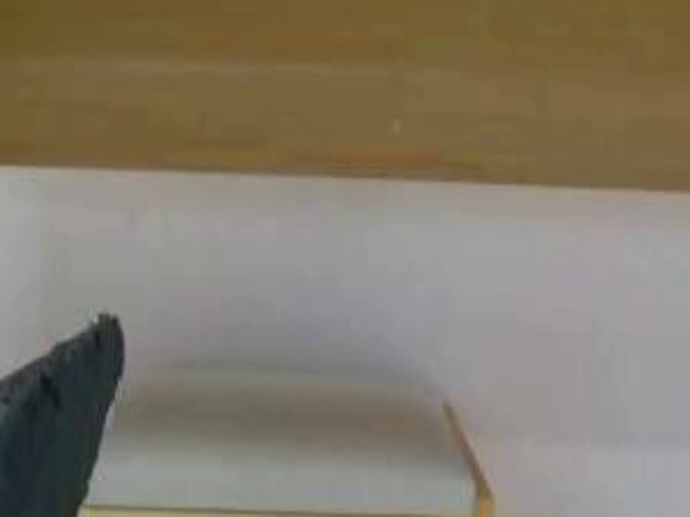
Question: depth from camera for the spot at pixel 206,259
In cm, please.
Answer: 80.4

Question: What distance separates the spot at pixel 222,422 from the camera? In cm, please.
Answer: 61.5

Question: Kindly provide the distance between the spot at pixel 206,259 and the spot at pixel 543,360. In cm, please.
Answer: 36.4

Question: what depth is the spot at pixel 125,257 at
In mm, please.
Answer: 812

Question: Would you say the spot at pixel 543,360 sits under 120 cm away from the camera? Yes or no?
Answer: yes

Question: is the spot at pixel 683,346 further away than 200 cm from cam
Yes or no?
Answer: no

